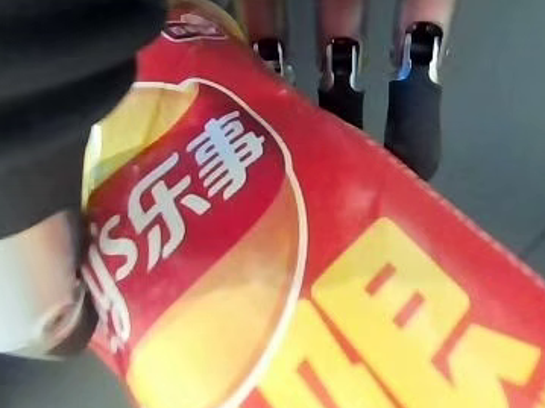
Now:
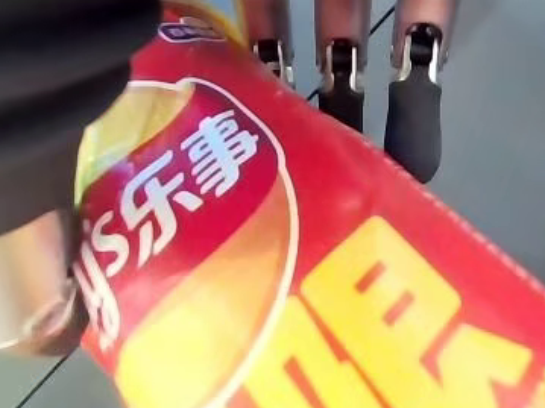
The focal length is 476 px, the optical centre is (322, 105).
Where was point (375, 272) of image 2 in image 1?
moved
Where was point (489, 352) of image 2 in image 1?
moved
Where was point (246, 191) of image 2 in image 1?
moved
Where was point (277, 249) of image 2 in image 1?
moved
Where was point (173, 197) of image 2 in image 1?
moved
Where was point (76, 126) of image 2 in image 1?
on the gripper
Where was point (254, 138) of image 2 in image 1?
moved
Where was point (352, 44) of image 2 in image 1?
on the gripper
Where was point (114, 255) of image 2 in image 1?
moved
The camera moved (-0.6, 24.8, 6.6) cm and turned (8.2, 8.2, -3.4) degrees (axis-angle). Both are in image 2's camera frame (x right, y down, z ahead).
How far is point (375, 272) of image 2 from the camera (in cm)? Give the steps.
Same point in image 1: it moved, so can't triangulate
Estimated depth ≈ 7.0 cm
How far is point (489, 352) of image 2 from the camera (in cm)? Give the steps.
Same point in image 1: it moved, so can't triangulate
Estimated depth ≈ 6.5 cm
